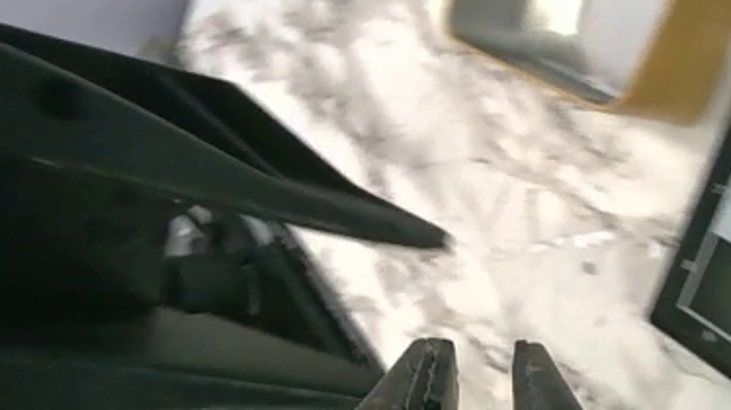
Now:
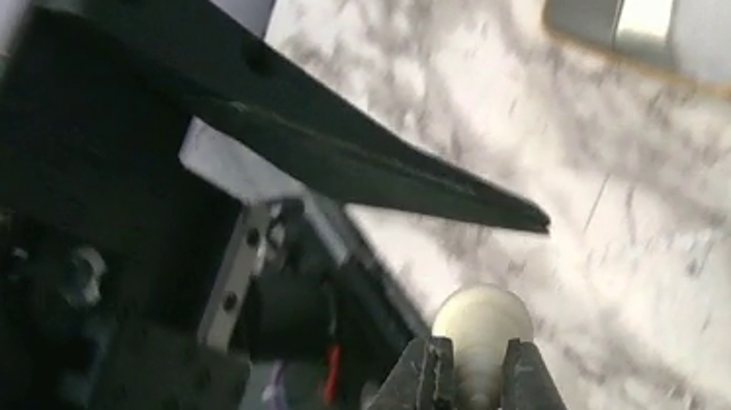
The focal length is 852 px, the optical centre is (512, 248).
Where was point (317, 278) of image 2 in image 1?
[240, 258]
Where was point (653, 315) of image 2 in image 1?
[552, 311]
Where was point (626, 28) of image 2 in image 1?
[528, 29]
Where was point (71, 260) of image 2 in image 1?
moved
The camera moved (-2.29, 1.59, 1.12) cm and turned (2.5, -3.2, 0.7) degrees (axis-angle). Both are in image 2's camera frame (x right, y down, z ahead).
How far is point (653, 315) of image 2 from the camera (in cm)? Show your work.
Match in image 1: (552, 311)
Lens distortion: small
Corrected for the turn = (552, 311) rotated by (-2.5, 3.2, -0.7) degrees = (601, 348)
Disparity in x = 601 - 653 = -52 px
Pixels from centre = 601 - 512 = 89 px
Depth = (focal length · move right - pixels from centre · move ahead) / disparity = (852 · (-2.29) - 89 · 1.12) / (-52) = (-1951.08 - 99.68) / (-52) = -2050.76 / (-52) = 39.4 cm
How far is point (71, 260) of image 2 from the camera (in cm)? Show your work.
Match in image 1: it moved, so can't triangulate
Depth ≈ 19.4 cm
